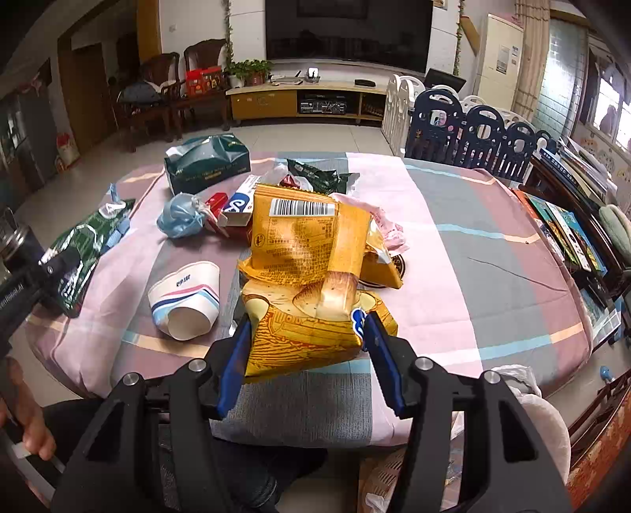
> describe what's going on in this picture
a black two-jawed gripper is at a cloth-covered table scattered with wrappers, packs and a paper cup, in a living room with a tv and chairs in the background.
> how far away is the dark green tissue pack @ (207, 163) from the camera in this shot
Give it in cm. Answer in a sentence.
Looking through the camera, the dark green tissue pack @ (207, 163) is about 37.8 centimetres away.
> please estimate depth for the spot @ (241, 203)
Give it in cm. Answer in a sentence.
The range from the camera to the spot @ (241, 203) is 29.7 centimetres.
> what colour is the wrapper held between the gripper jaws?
yellow-orange
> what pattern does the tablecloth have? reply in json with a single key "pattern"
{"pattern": "striped"}
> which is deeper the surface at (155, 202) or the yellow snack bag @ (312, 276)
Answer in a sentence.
Seen from the camera, of the surface at (155, 202) and the yellow snack bag @ (312, 276) the further one is the surface at (155, 202).
